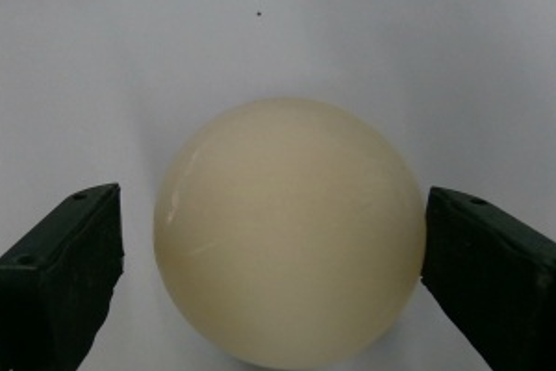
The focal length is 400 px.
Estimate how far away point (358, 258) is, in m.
0.088
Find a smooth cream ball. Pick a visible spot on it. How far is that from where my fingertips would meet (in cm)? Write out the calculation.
Where the fingertips would meet: at (262, 199), depth ≈ 11.2 cm
Smooth cream ball: at (290, 225), depth ≈ 8.9 cm
Forward = object depth - fingertip depth = 8.9 - 11.2 = -2.3 cm
Right of the fingertips ≈ 0.4 cm
Down from the fingertips ≈ 0.4 cm
Straight-line distance = sqrt(forward^2 + right^2 + down^2) = sqrt((-2.3)^2 + 0.4^2 + 0.4^2) = 2.4 cm
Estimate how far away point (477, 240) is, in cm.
7.1
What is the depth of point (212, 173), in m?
0.094
